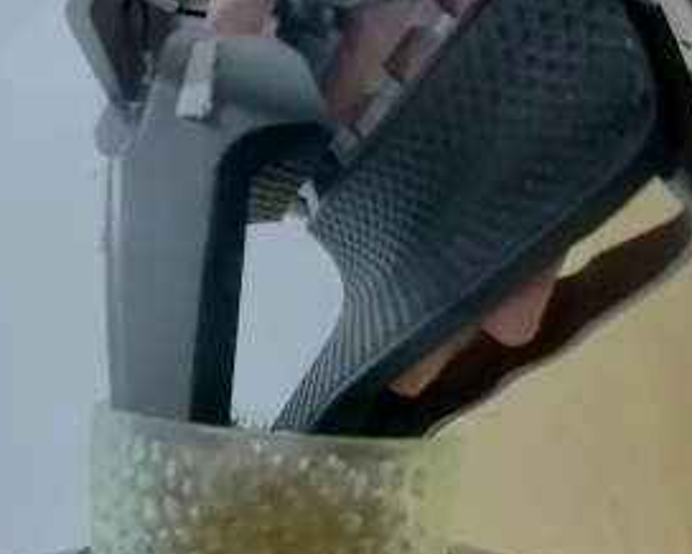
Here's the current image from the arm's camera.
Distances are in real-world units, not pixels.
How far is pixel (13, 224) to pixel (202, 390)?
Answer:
65.7cm
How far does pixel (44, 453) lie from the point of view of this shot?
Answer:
32.2cm
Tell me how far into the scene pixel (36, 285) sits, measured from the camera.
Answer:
44.8cm
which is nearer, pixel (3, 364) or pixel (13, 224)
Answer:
Pixel (3, 364)
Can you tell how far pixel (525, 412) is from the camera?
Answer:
29.4cm
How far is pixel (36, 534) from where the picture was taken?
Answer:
26.1cm
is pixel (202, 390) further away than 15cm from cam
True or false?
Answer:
False
